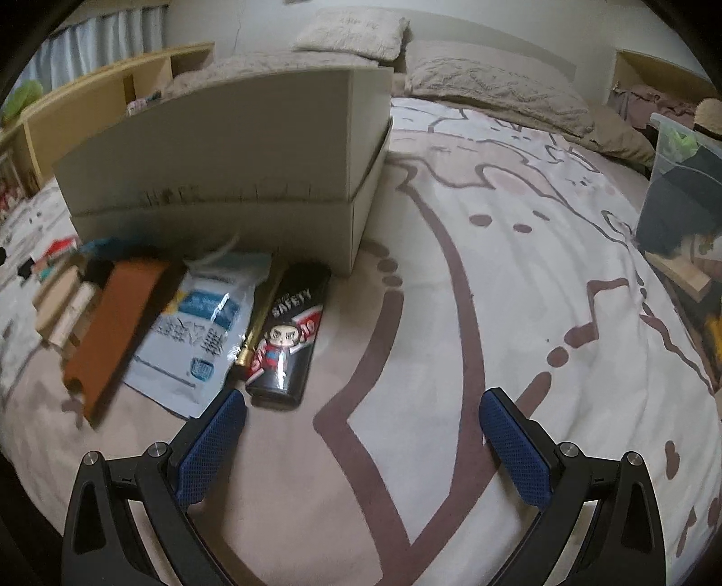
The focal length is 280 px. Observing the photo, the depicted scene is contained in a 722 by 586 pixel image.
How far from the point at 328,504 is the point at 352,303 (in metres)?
0.100

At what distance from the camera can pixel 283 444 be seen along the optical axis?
9.6 centimetres

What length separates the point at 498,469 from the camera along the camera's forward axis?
8.8 centimetres

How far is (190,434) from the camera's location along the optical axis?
7.0 cm

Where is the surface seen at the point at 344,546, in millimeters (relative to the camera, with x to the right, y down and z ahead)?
(-7, 82, 70)

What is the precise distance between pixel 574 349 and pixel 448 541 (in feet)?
0.397

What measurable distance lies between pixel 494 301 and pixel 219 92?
0.605ft

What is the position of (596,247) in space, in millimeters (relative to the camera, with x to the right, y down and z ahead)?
(231, -62, 200)

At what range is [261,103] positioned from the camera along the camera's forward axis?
0.304ft

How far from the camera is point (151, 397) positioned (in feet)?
0.324

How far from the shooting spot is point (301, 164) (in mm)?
116

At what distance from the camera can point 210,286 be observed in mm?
131

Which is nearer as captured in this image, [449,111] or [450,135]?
[450,135]

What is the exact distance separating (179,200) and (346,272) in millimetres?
116

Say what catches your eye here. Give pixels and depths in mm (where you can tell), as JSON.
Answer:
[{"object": "white-and-blue sachet", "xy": [203, 325], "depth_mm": 117}, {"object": "thin gold-tipped stick", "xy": [255, 334], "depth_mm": 122}, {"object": "clear plastic bin", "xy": [682, 189]}, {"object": "black can", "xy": [287, 334], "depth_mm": 123}, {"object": "brown flat case", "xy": [118, 329]}]

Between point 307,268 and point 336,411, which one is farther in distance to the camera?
point 307,268

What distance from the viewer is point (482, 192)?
9.84 inches

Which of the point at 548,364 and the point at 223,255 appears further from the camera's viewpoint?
the point at 223,255
